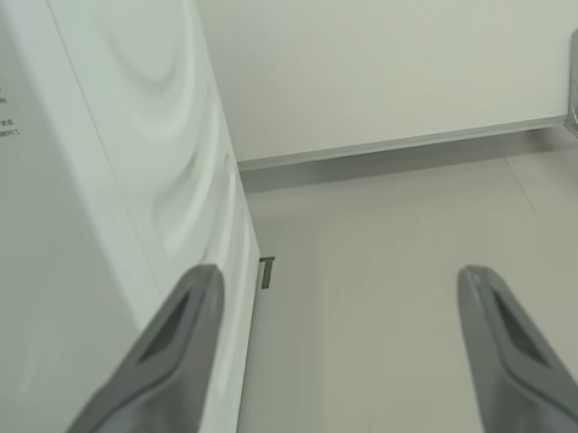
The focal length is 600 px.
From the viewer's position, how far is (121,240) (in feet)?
1.363

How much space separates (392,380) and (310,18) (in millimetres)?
553

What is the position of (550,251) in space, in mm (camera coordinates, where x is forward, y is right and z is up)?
(826, 366, -48)

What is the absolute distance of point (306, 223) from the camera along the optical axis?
39.34 inches

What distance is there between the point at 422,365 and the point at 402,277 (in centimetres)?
16.6

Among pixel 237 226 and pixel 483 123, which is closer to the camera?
pixel 237 226

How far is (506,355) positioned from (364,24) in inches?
35.57

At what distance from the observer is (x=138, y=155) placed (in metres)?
0.465

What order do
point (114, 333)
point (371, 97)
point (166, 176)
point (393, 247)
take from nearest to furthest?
point (114, 333) → point (166, 176) → point (393, 247) → point (371, 97)

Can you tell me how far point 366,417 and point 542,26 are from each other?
2.177 feet

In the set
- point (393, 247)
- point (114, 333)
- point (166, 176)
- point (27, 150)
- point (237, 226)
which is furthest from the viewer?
point (393, 247)

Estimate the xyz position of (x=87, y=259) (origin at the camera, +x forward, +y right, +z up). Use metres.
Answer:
(0.395, -0.130, -0.028)

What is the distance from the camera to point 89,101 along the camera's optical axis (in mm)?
394

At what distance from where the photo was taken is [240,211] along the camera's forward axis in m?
0.802

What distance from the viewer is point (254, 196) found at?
1.106 meters

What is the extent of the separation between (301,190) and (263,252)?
189 mm

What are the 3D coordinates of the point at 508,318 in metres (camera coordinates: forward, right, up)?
(0.094, 0.035, -0.016)

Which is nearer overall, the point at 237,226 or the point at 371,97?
the point at 237,226

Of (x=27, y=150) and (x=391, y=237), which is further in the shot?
(x=391, y=237)

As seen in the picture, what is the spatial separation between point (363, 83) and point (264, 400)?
0.542 metres

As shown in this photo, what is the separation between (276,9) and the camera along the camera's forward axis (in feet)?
3.003

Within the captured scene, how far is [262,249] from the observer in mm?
952

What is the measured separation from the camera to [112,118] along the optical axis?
42.6 cm
